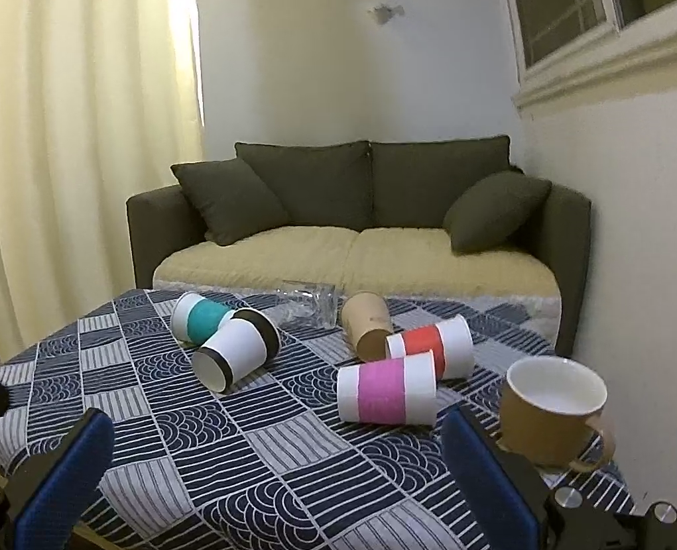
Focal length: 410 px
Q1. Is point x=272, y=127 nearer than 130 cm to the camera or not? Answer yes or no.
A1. no

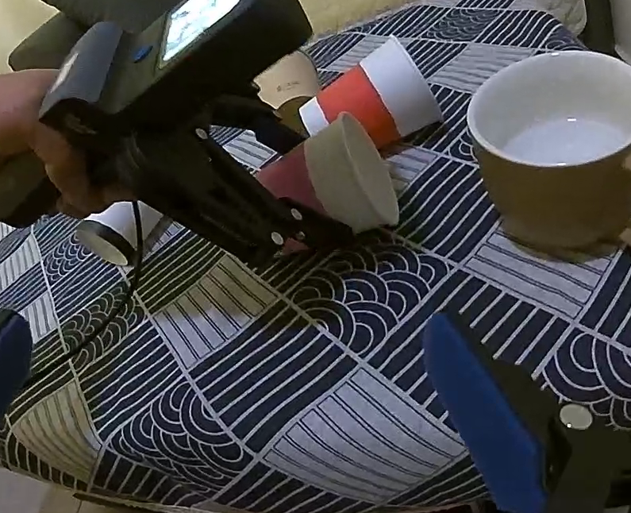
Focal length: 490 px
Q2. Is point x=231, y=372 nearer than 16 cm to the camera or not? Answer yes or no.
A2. no

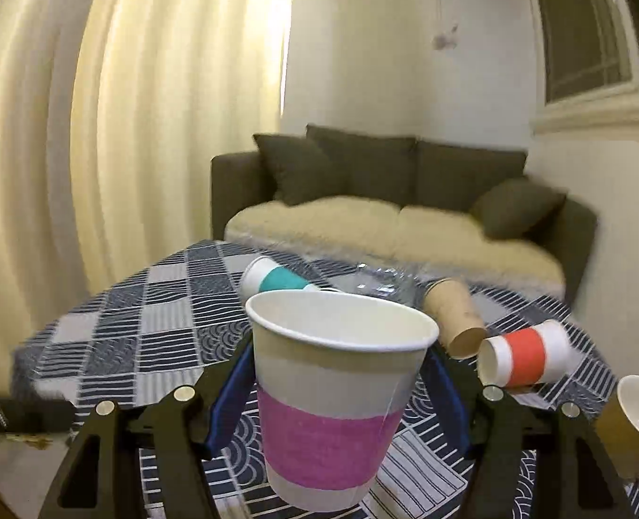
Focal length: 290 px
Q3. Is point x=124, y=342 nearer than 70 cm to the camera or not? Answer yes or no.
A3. yes

